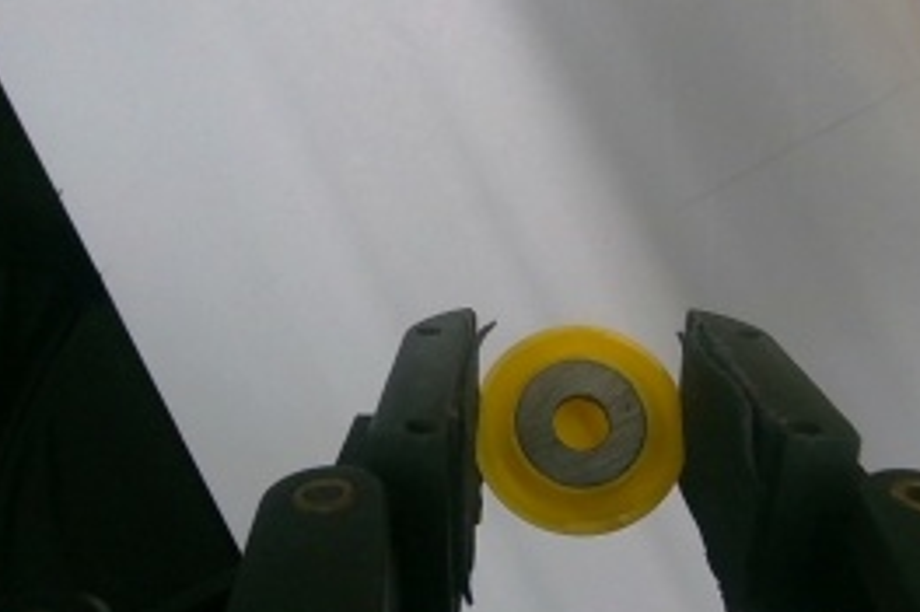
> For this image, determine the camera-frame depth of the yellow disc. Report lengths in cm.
8.8cm
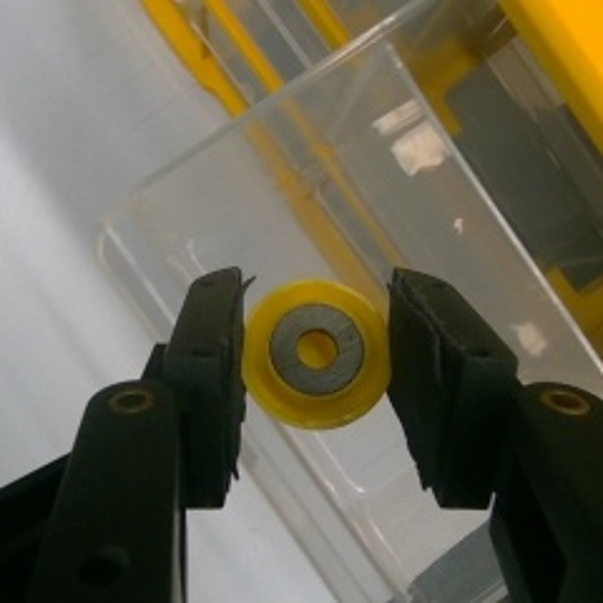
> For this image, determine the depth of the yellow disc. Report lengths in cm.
8.7cm
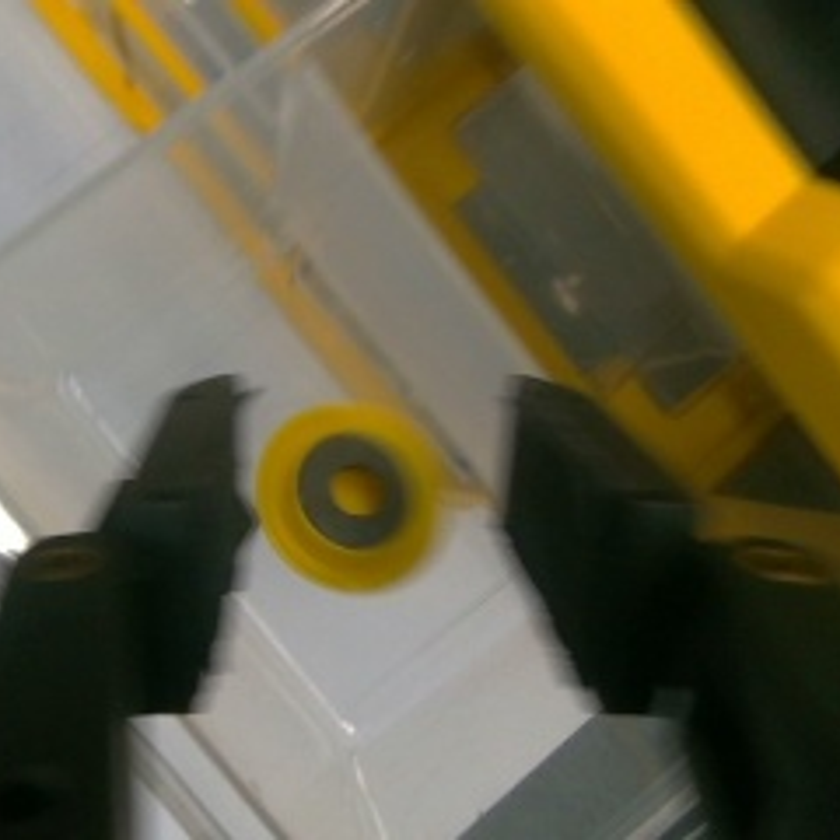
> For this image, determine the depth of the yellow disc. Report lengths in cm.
8.8cm
